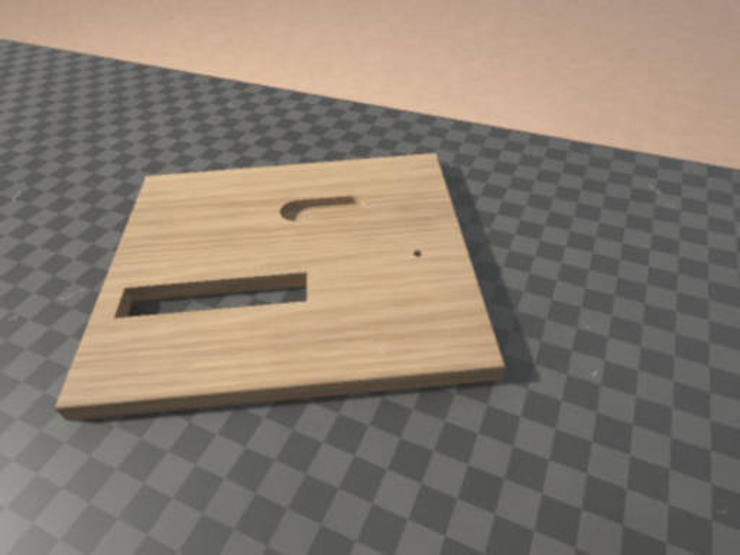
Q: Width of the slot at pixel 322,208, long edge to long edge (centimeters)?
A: 1.8 cm
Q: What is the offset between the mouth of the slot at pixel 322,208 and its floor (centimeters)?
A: 0.5 cm
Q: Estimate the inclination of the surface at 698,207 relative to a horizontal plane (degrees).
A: 0 degrees
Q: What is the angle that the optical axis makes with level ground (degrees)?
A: 46 degrees
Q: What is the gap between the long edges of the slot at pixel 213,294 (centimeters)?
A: 1.8 cm
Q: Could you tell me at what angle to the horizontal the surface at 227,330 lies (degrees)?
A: 0 degrees
